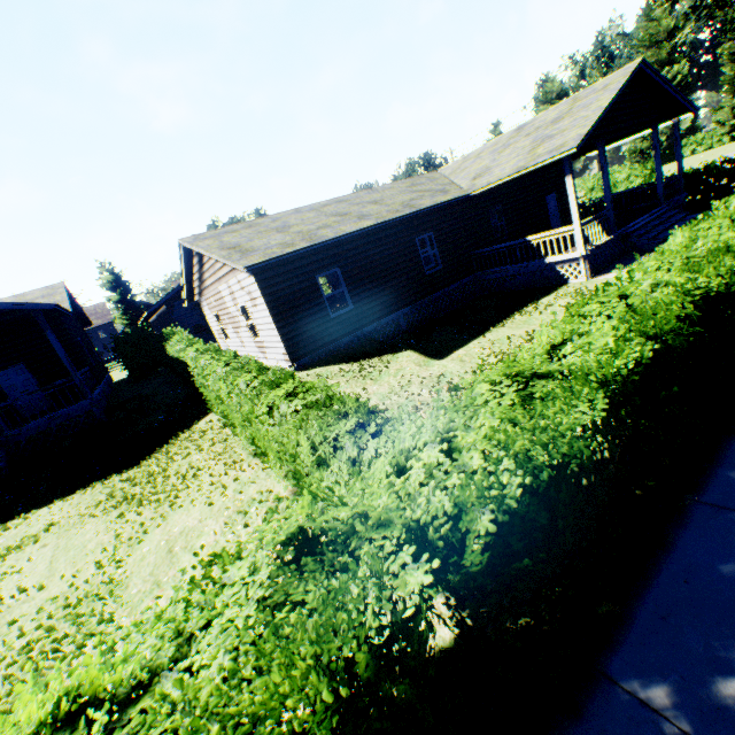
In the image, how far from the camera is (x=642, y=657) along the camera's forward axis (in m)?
2.87

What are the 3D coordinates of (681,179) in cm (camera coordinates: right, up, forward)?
(1524, 911, 1783)

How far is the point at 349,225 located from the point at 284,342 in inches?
187

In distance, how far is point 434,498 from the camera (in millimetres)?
2664

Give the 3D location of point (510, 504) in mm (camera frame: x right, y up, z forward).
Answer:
(999, -959, 2568)

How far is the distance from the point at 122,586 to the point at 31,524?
14.8ft

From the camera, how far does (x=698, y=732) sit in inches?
95.1

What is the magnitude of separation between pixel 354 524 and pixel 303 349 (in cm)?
1064

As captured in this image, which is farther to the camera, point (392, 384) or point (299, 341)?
point (299, 341)

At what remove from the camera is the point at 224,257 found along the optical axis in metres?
11.5

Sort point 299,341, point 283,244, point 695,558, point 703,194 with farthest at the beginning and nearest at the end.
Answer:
point 703,194 → point 299,341 → point 283,244 → point 695,558

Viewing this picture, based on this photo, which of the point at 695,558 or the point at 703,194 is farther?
the point at 703,194

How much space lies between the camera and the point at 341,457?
4.67 metres

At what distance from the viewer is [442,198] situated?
588 inches

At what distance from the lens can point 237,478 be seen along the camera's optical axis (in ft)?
26.2

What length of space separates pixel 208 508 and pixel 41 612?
107 inches

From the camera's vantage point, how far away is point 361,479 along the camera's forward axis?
4203 mm

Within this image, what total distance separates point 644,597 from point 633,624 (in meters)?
0.29

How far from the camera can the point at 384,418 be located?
5.07m

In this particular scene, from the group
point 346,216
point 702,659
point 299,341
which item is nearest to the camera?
point 702,659

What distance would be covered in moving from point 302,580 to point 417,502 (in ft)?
3.12

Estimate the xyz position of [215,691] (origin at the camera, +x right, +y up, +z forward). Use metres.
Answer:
(-0.72, -1.53, 1.73)

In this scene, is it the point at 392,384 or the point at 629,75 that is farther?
the point at 629,75
